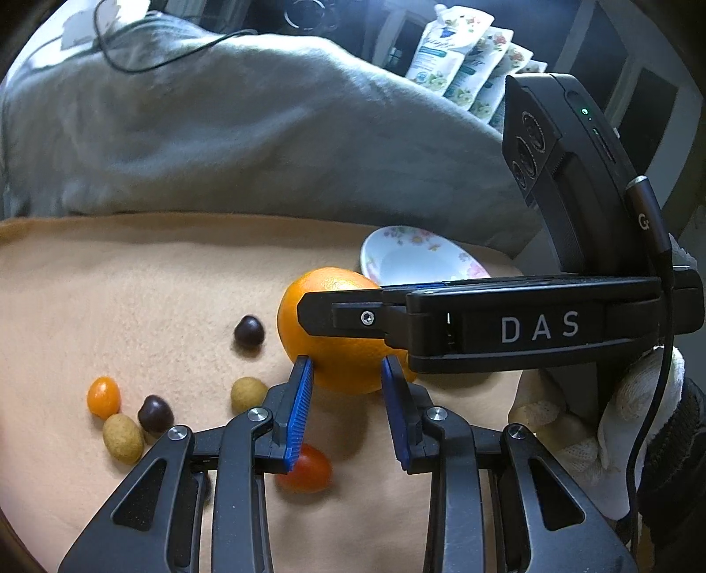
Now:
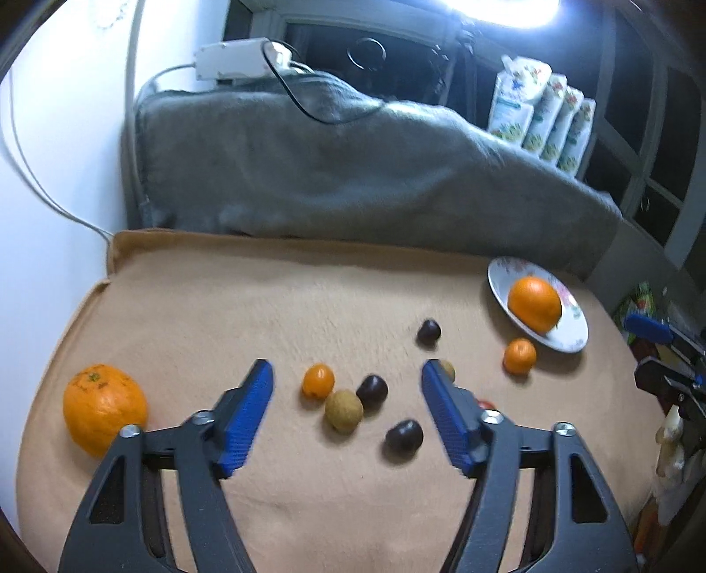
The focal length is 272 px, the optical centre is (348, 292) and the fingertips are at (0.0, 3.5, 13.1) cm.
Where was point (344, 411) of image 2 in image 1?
[112, 443]
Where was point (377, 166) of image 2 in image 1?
[204, 114]
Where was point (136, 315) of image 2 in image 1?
out of view
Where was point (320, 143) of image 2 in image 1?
[139, 96]
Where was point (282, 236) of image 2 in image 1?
[114, 212]
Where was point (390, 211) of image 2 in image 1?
[221, 170]
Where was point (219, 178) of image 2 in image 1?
[59, 154]
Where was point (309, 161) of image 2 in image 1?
[128, 120]
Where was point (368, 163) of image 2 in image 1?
[195, 112]
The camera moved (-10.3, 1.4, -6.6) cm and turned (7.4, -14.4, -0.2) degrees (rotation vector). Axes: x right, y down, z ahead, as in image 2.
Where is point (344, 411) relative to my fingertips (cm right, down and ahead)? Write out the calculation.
Same point in image 1: (112, 443)
Lens distortion: too large to triangulate
Estimated depth ≈ 17.3 cm
Right of the camera ≈ -0.3 cm
Down from the camera ≈ 8.1 cm
Offset = (right, down, depth) - fingertips = (-0.3, 8.1, 17.3) - (0.0, 3.5, 13.1) = (-0.3, 4.6, 4.2) cm
Between the fingers? no
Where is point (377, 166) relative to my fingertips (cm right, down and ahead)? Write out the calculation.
Same point in image 1: (204, 114)
Lens distortion: too large to triangulate
Estimated depth ≈ 27.3 cm
Right of the camera ≈ 3.2 cm
Down from the camera ≈ -13.8 cm
Offset = (right, down, depth) - fingertips = (3.2, -13.8, 27.3) - (0.0, 3.5, 13.1) = (3.2, -17.3, 14.2) cm
Between the fingers? no
